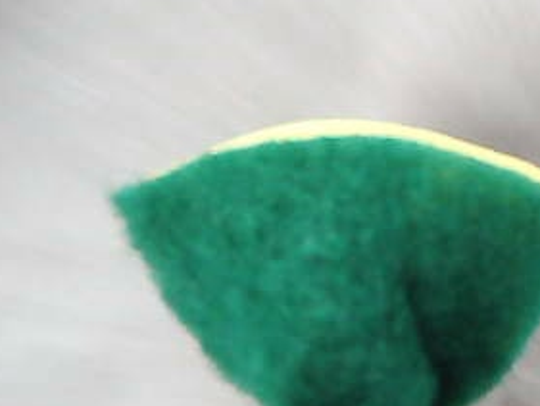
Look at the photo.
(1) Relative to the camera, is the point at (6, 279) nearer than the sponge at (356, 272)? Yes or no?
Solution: No.
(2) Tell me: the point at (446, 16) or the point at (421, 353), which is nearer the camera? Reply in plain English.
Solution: Of the two, the point at (446, 16) and the point at (421, 353), the one nearest the camera is the point at (421, 353).
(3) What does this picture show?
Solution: It shows a close-up of a fuzzy green object with a thin pale yellow layer along its curved top edge, which looks like a scouring sponge, against a blurry grey background.
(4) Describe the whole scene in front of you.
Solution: A green, rough-textured object that looks like a scouring sponge fills much of the lower part of the view and runs out of the frame at the bottom and right. A thin pale yellow strip follows its curved upper edge, and there is a dark shaded crease toward its lower right. The background is a blurry, plain light grey that gets darker toward the upper right.
